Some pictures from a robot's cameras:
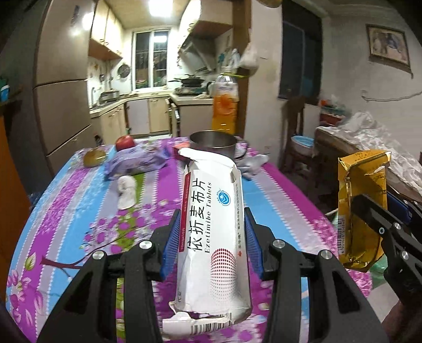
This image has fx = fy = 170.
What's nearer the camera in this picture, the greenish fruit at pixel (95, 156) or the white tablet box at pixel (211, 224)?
The white tablet box is closer to the camera.

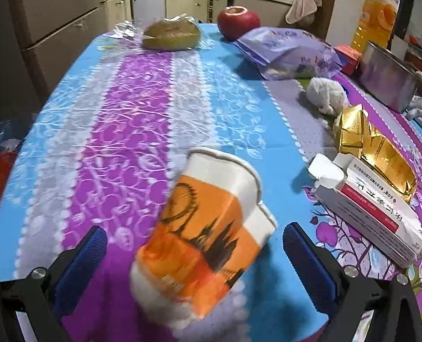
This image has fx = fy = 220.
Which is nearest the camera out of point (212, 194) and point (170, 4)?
The nearer one is point (212, 194).

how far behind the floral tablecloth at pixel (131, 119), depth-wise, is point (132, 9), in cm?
Roughly 175.9 cm.

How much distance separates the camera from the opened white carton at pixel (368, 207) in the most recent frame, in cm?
12.4 cm, roughly.

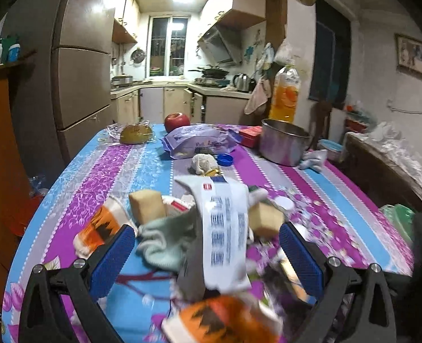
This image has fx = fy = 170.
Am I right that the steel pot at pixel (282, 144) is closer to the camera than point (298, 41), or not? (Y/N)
Y

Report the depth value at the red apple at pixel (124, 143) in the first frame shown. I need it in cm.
Close to 50.2 cm.

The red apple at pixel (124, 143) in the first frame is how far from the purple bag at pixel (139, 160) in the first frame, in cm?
Roughly 14.5 cm.

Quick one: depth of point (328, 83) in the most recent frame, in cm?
Somewhere near 145.5 cm.

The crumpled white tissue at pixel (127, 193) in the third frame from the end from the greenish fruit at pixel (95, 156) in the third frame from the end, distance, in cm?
Approximately 26.8 cm.

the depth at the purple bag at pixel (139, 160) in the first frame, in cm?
42.0 cm.

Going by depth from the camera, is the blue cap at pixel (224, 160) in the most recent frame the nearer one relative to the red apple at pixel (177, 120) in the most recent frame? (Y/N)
Y

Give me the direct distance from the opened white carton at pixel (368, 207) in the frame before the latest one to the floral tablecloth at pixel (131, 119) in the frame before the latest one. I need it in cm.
Roughly 21.2 cm in a straight line.

